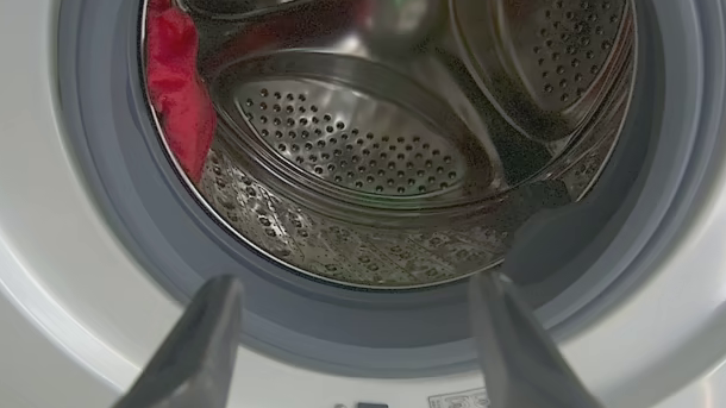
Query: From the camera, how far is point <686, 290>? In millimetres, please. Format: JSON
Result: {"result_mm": 336}
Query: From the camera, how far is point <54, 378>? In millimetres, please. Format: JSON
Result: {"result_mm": 397}
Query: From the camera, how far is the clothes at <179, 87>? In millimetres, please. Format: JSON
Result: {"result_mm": 399}
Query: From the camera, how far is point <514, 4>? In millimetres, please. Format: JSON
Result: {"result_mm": 640}
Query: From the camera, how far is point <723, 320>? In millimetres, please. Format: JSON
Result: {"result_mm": 335}
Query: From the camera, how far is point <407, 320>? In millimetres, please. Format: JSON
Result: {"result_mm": 401}
